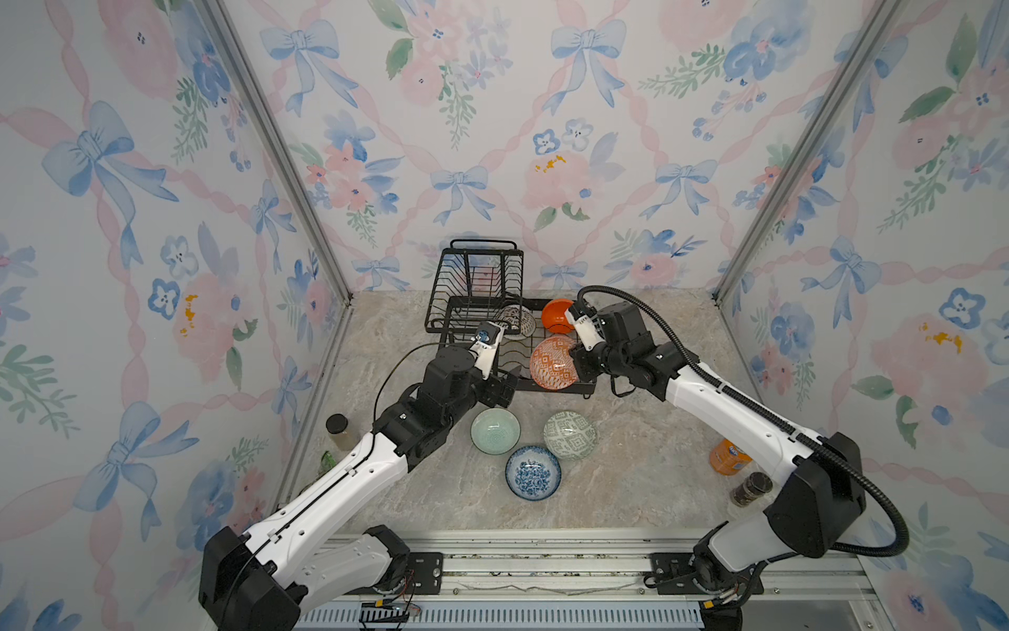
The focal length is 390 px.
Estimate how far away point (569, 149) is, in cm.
92.5
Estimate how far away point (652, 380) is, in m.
0.584
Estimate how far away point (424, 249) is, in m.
1.134
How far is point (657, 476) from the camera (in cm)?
87.8
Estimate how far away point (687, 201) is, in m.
1.023
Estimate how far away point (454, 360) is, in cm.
55.4
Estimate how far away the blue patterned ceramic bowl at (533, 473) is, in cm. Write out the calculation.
Opposite edges: (513, 453), (553, 493)
Physical size ≈ 12.0 cm
Size in the image = √((553 − 513)² + (493 − 453)²) = 57 px
Depth = focal length × physical size ÷ size in the image = 390 × 12.0 ÷ 57 = 82.1 cm
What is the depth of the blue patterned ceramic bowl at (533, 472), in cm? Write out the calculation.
Opposite edges: (513, 493), (553, 452)
Physical size ≈ 12.2 cm
Size in the image = √((553 − 513)² + (493 − 452)²) = 57 px
Depth = focal length × physical size ÷ size in the image = 390 × 12.2 ÷ 57 = 83.5 cm
